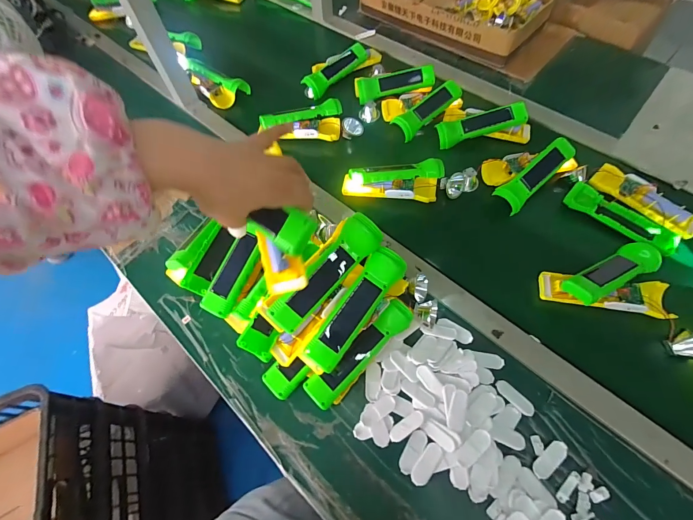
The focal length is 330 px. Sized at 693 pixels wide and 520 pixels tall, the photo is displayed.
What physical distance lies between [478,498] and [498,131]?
598mm

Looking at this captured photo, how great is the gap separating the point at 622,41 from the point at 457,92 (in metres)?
0.470

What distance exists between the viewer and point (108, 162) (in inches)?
7.35

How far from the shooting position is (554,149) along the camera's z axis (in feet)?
1.840

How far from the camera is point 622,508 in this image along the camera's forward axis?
353mm

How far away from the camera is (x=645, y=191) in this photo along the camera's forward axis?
0.538 meters

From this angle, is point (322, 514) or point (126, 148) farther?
point (322, 514)

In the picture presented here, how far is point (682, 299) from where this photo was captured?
487mm

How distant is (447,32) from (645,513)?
891 millimetres

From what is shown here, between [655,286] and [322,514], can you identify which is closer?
[322,514]

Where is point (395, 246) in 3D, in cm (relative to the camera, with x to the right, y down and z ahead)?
(7.9, -2.1, 52.9)

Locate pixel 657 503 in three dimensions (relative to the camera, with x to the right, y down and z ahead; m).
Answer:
(0.336, 0.263, 0.353)

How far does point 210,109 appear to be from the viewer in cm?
71.4

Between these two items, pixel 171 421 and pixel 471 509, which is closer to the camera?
pixel 471 509

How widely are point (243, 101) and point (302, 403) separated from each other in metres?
0.654

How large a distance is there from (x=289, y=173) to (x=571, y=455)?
452mm

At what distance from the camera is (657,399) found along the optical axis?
46.0 centimetres

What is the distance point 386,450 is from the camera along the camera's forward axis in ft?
1.293

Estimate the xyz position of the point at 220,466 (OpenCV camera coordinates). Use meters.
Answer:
(-0.368, 0.602, 0.953)

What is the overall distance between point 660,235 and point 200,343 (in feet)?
2.417

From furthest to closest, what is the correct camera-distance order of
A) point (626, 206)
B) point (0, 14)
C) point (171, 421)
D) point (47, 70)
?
point (171, 421) > point (0, 14) > point (626, 206) > point (47, 70)

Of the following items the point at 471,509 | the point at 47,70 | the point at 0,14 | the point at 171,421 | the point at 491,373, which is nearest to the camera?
the point at 47,70

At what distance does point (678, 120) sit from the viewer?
65.4 cm
